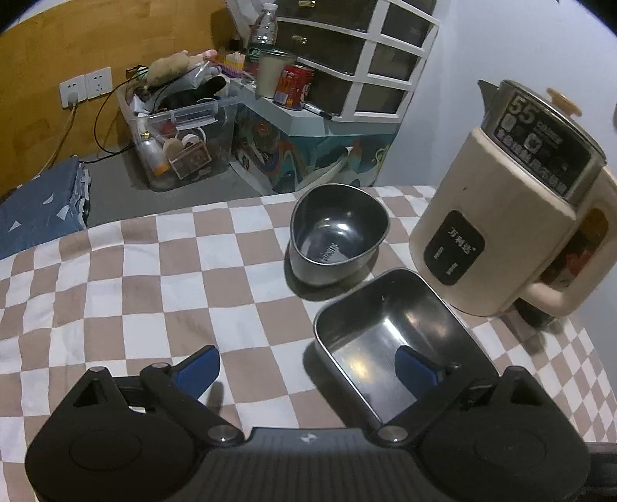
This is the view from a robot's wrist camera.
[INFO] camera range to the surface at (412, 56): 43.3 cm
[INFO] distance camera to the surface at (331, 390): 19.5 cm
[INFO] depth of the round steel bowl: 27.9 cm
